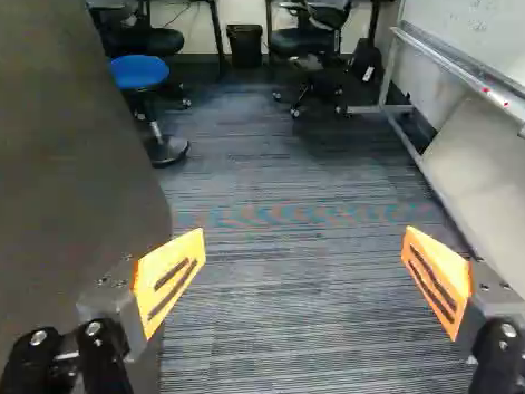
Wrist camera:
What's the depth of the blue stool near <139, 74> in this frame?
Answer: around 1.32 m
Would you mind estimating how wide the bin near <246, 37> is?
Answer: around 0.30 m
